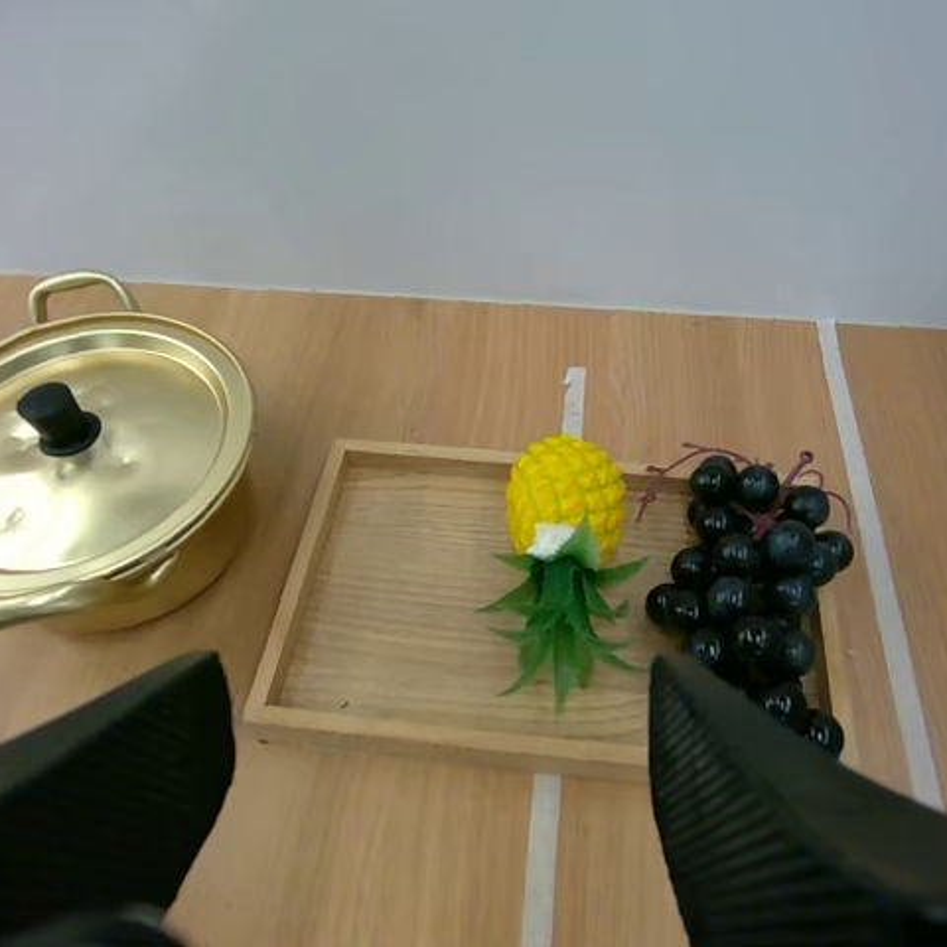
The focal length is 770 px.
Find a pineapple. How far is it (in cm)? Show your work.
Position in the image: (567, 504)
Edges: (555, 697), (575, 439)
Apparent span = √((575 − 555)² + (697 − 439)²) = 259 px
Actual span ≈ 11.9 cm
Depth = focal length × actual span ÷ apparent span = 770 × 11.9 ÷ 259 = 35.4 cm
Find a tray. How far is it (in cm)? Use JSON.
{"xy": [403, 592], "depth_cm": 38.2}
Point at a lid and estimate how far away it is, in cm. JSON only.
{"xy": [68, 454], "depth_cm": 34.6}
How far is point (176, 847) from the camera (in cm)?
10.0
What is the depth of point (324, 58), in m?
0.40
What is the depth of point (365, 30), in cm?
38.8
